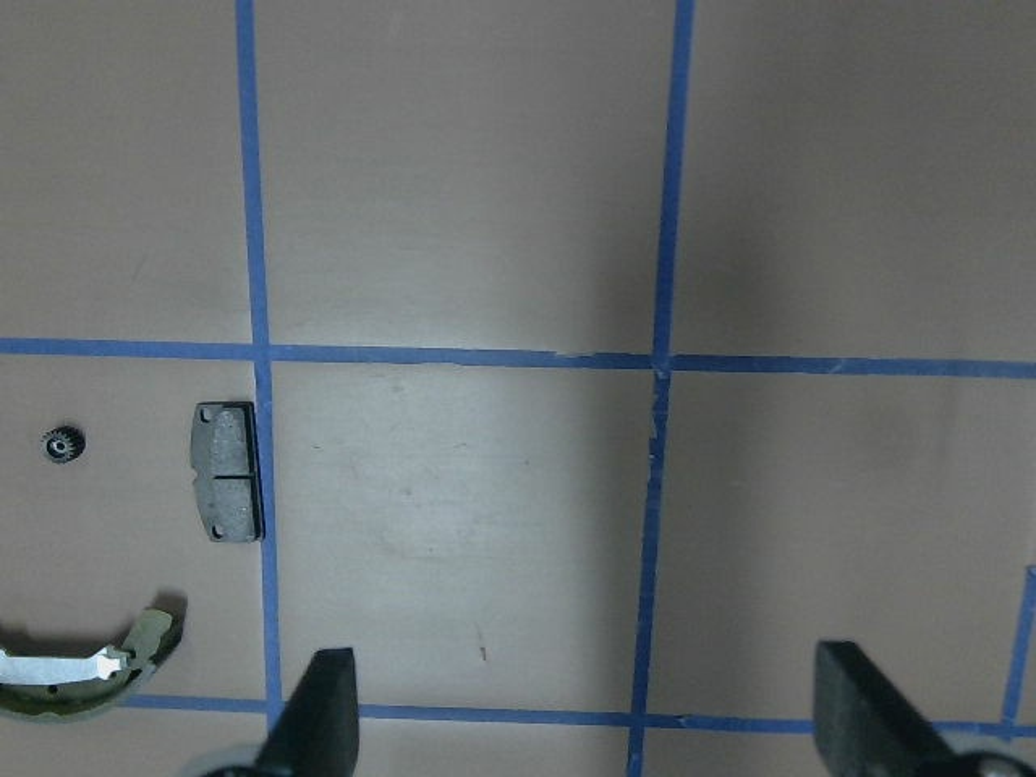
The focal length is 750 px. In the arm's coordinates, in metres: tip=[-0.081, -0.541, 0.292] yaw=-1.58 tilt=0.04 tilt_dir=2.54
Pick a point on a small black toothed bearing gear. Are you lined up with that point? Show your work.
Small black toothed bearing gear: at (62, 444)
Going straight down, the gripper lands at: (557, 415)
Gap right in the picture ≈ -0.302 m
Gap up in the picture ≈ -0.012 m
Picture right, in the arm's axes = (cos(yaw), sin(yaw)) = (cos(-1.58), sin(-1.58)) = (-0.009, -1.000)
Picture up, in the arm's axes = (-sin(yaw), cos(yaw)) = (1.000, -0.009)
Move = gap right × picture right + gap up × picture up = -0.302 × (-0.009, -1.000) + (-0.012) × (1.000, -0.009) = (-0.009, 0.302) m
New position = tip + move = (-0.081, -0.541) + (-0.009, 0.302) = (-0.090, -0.239) m
Length of the move = √((-0.009)² + 0.302²) = 0.302 m
Lined up (within 0.02 m)? 0.302 ≥ 0.02, so no
